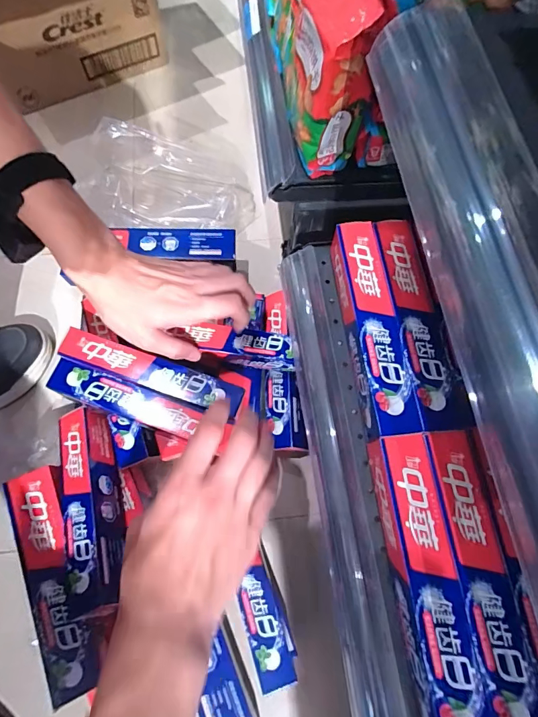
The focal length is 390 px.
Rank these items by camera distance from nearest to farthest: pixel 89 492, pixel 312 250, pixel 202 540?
pixel 202 540, pixel 89 492, pixel 312 250

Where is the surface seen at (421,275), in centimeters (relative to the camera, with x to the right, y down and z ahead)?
(15.4, -8.4, 39.0)

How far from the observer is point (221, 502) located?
28.6 centimetres

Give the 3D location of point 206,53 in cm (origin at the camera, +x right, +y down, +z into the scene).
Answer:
(-13.0, -63.1, 79.8)

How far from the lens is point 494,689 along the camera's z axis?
27.1 cm

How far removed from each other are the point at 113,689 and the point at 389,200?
49.3cm

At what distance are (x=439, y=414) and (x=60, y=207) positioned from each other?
0.369m

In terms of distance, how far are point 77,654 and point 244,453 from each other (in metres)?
0.255

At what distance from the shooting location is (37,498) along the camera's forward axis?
0.397m

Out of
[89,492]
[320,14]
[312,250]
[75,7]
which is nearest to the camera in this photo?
[320,14]

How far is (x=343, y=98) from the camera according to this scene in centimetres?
35.0

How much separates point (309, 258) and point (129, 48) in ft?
2.033

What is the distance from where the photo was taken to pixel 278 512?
20.00 inches

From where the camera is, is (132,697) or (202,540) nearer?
(132,697)

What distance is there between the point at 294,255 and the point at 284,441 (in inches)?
9.06

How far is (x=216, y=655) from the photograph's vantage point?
1.370 ft

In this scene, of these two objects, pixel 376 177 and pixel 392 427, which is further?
pixel 376 177

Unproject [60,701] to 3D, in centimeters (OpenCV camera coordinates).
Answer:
(-18.2, 30.1, 33.8)

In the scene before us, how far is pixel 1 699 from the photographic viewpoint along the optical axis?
425 mm

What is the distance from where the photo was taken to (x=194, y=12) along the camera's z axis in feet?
2.783

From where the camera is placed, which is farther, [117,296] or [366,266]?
[366,266]

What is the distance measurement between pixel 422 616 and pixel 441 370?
0.198m

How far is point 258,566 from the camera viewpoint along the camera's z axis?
1.319ft
